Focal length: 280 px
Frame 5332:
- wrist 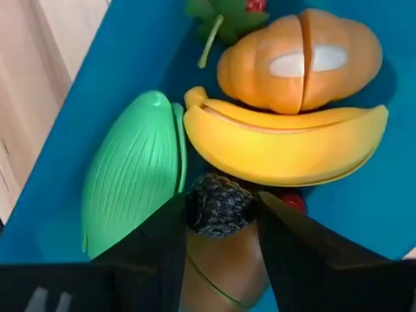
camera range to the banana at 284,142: 121 mm.
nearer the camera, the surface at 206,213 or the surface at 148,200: The surface at 206,213.
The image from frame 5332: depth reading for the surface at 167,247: 65 mm.
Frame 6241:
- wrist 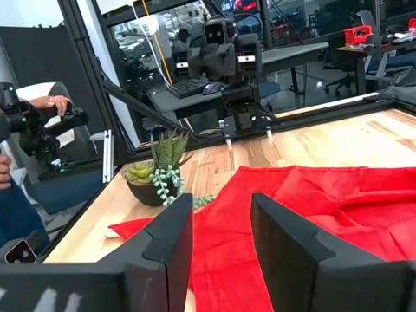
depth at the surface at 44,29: 2923 mm.
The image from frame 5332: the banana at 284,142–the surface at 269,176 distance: 16 mm.
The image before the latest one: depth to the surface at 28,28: 155 mm.
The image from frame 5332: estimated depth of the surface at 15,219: 113 mm.
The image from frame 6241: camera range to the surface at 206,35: 570 mm.
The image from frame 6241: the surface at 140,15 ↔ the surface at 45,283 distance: 3933 mm.
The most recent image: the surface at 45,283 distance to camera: 34 mm.
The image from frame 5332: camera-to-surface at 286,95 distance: 119 mm.
